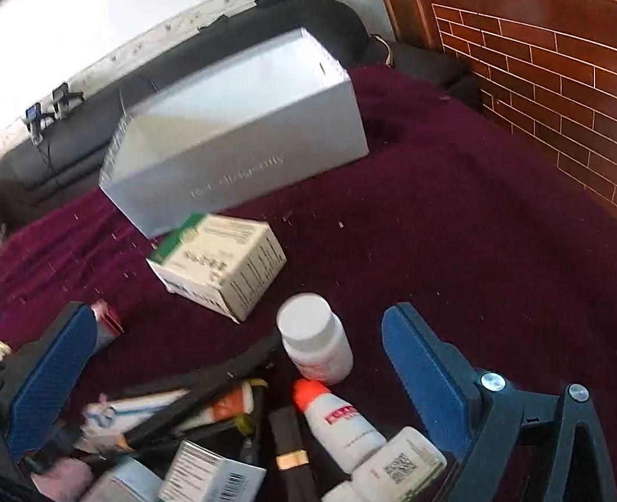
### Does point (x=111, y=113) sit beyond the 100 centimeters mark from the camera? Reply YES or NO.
YES.

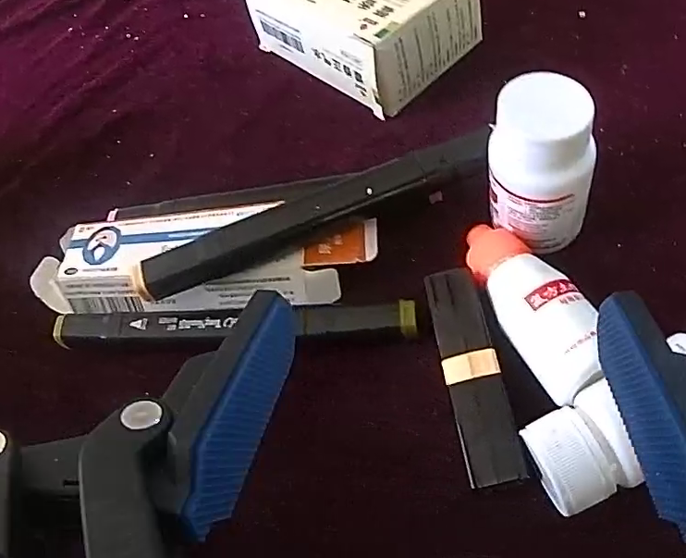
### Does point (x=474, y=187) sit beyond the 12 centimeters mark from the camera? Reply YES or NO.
YES.

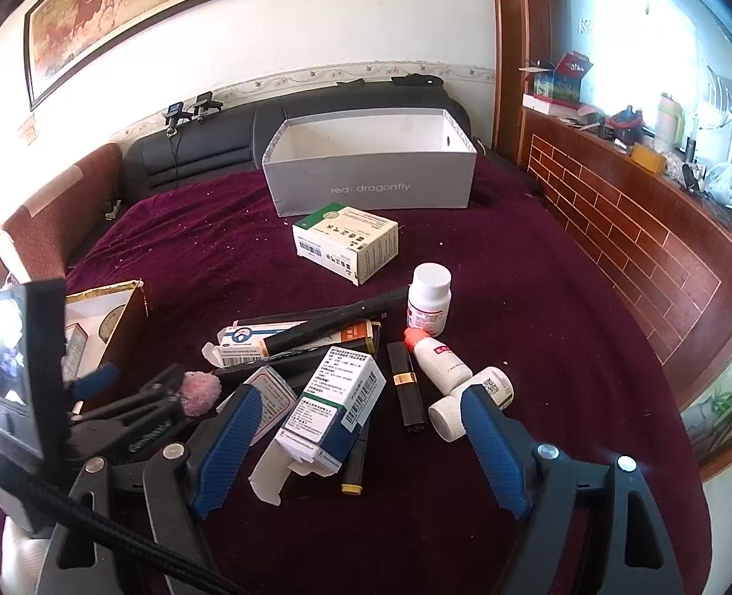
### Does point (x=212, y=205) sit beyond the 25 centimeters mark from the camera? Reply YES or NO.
YES.

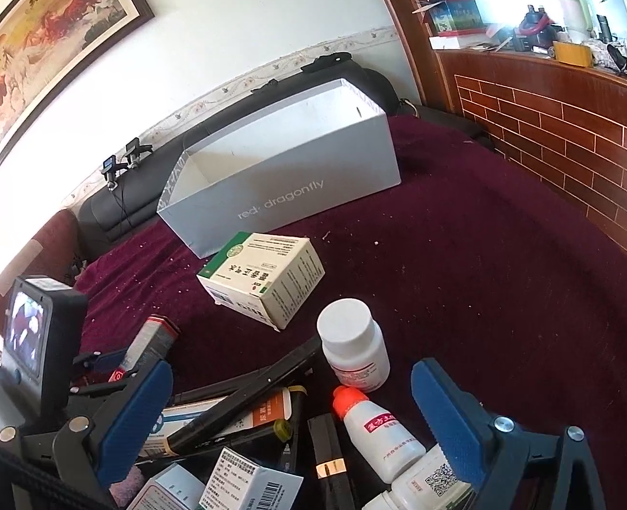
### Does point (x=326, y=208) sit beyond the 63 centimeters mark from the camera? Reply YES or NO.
NO.

